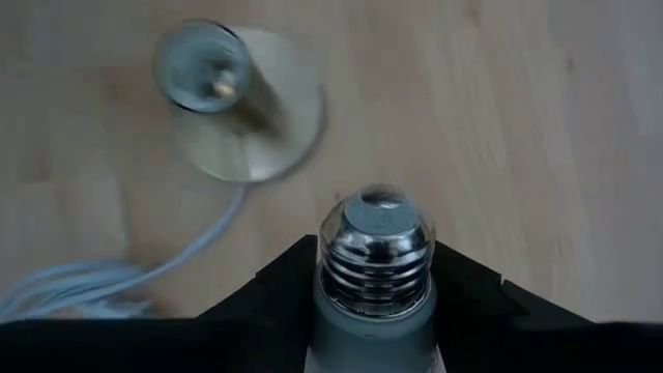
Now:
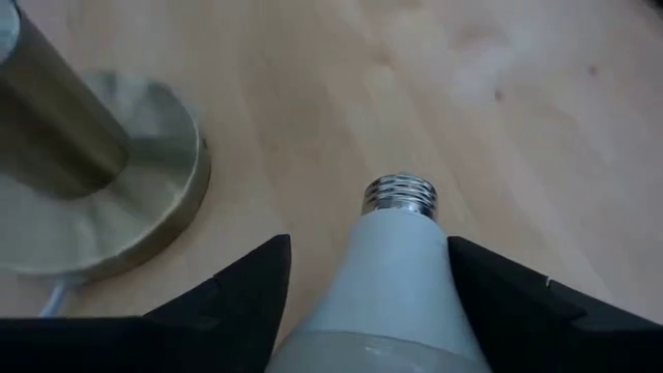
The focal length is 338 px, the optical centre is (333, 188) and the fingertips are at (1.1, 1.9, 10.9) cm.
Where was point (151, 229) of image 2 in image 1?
[290, 164]
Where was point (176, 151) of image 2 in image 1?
[307, 108]
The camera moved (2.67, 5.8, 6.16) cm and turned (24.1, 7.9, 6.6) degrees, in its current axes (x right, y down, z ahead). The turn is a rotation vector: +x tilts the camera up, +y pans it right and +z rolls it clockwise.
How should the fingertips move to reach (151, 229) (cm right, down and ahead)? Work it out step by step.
Match in image 1: (290, 164)
Lens distortion: small
Corrected for the turn = (290, 164) rotated by (-24.1, -7.9, -6.6) degrees = (242, 321)
Disparity in y = 321 - 229 = 92 px
Pixels from centre = 321 - 188 = 133 px
Depth = (focal length * move down - pixels from centre * move ahead) / disparity = (338 * 5.8 - 133 * 6.16) / 92 = (1960.4 - 819.28) / 92 = 1141.12 / 92 = 12.4 cm
Right of the camera = (x - centre x) * depth / focal length = (151 - 333) * 12.4 / 338 = -6.7 cm
Down from the camera = (y - centre y) * depth / focal length = (229 - 188) * 12.4 / 338 = 1.5 cm
From the fingertips = (right, down, depth) - fingertips = (-6.7, 1.5, 12.4) - (1.1, 1.9, 10.9) = (-7.8, -0.4, 1.5) cm
Is that point where the fingertips would close? no
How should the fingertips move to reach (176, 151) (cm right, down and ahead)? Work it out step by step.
Match in image 1: (307, 108)
Lens distortion: small
Corrected for the turn = (307, 108) rotated by (-24.1, -7.9, -6.6) degrees = (258, 259)
Disparity in y = 259 - 151 = 108 px
Pixels from centre = 259 - 188 = 71 px
Depth = (focal length * move down - pixels from centre * move ahead) / disparity = (338 * 5.8 - 71 * 6.16) / 108 = (1960.4 - 437.36) / 108 = 1523.04 / 108 = 14.1 cm
Right of the camera = (x - centre x) * depth / focal length = (176 - 333) * 14.1 / 338 = -6.5 cm
Down from the camera = (y - centre y) * depth / focal length = (151 - 188) * 14.1 / 338 = -1.5 cm
From the fingertips = (right, down, depth) - fingertips = (-6.5, -1.5, 14.1) - (1.1, 1.9, 10.9) = (-7.6, -3.4, 3.2) cm
Is that point where the fingertips would close? no
